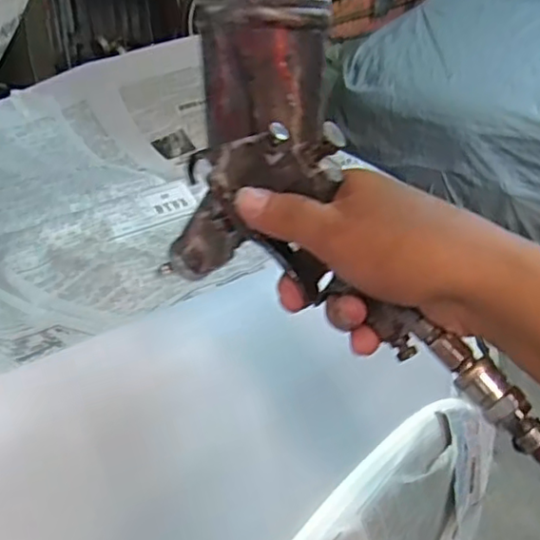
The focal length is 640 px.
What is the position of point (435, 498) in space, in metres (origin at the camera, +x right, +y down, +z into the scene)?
(0.193, 0.265, 0.712)

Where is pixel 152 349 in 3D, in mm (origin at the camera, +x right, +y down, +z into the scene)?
(-83, 57, 453)

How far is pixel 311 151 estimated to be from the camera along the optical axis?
331 millimetres

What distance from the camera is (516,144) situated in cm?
260.3

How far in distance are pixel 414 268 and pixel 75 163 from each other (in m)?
0.743

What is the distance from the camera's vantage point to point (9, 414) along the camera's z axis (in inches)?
14.46

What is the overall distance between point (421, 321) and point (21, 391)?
23.4 centimetres

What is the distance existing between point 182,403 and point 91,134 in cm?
65.9

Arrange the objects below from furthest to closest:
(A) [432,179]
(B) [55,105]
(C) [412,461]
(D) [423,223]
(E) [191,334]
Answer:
(A) [432,179]
(B) [55,105]
(C) [412,461]
(E) [191,334]
(D) [423,223]

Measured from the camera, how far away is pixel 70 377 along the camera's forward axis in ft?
1.307

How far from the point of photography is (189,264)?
0.393m

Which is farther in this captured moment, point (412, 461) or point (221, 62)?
point (412, 461)

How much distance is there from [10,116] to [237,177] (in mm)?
732

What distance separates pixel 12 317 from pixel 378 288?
387 millimetres

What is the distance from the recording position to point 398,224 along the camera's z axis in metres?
0.293

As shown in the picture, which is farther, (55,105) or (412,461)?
(55,105)

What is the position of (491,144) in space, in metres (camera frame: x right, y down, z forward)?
(0.924, -0.522, 2.652)

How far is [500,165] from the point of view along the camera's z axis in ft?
8.742

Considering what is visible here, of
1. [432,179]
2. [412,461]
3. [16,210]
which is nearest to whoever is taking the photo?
[412,461]

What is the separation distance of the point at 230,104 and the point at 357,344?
0.163 m

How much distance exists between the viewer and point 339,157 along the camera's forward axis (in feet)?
4.042

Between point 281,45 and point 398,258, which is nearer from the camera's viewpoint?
point 398,258

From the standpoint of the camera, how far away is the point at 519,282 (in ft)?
0.870
